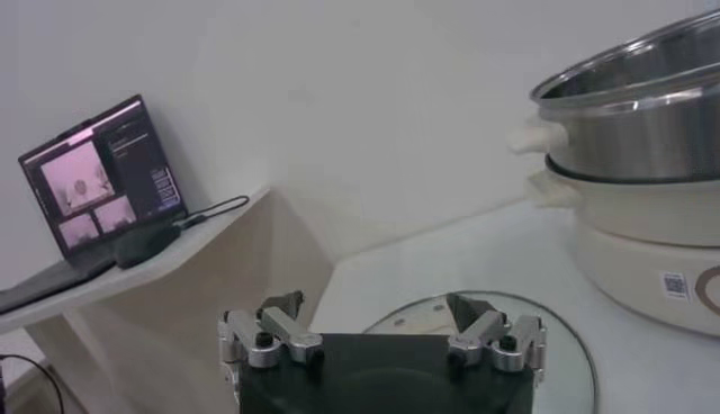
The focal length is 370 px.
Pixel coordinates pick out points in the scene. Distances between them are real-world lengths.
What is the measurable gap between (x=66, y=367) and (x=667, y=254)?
107.3 centimetres

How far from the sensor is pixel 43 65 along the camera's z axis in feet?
2.369

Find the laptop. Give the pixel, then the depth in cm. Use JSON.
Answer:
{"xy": [96, 185], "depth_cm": 76.2}

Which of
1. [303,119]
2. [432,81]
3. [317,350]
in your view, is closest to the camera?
[317,350]

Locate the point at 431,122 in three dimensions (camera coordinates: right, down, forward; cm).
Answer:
(12.4, -15.4, 65.9)

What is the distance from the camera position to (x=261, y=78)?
67.4 centimetres

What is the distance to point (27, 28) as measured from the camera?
27.66 inches

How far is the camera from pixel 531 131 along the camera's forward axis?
0.343 metres

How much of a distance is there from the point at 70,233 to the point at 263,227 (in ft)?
1.416

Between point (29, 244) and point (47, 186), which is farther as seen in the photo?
point (29, 244)

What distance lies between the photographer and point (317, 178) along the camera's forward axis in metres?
0.722

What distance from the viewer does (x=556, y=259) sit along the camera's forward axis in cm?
47.9

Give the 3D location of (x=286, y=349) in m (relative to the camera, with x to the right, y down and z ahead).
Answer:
(-0.032, 0.059, 0.155)

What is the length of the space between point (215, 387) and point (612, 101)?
1031 mm

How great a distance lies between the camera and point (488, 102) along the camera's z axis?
2.085 ft

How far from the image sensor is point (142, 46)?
684 mm

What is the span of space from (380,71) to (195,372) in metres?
0.851
